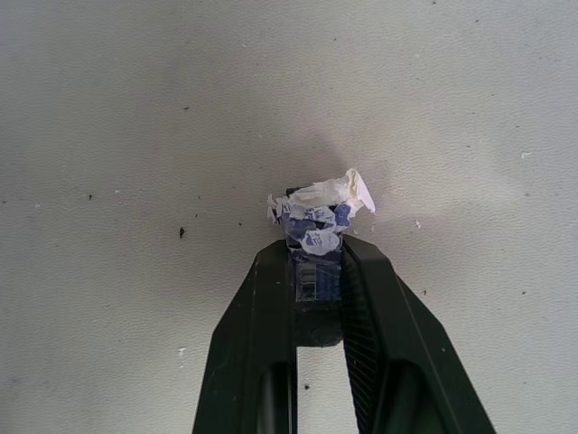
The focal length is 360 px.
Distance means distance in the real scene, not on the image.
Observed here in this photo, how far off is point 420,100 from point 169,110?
0.07 meters

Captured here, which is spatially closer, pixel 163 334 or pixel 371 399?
pixel 371 399

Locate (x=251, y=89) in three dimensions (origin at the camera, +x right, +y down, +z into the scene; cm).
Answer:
(-0.9, -3.6, 10.0)

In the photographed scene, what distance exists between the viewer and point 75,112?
0.10 m

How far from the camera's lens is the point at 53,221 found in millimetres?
107

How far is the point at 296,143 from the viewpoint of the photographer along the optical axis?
0.10 metres

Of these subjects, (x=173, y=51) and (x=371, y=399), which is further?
(x=173, y=51)

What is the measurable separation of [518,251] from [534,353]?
3.3 cm

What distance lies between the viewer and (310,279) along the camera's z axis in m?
0.09

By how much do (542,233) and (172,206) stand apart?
0.366 feet

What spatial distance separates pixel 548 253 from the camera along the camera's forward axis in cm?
10.7

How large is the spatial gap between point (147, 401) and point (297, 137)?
0.09 metres

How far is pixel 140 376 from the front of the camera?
0.11 m

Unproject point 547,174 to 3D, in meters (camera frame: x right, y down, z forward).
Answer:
(0.079, -0.012, 0.105)

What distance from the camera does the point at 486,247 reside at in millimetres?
107

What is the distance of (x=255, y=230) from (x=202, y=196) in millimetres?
18

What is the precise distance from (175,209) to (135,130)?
2.6cm

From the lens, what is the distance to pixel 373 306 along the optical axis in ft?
0.22

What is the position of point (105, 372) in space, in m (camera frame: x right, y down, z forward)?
(-0.056, 0.048, 0.110)

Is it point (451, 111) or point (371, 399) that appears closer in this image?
point (371, 399)

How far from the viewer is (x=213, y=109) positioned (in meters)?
0.10
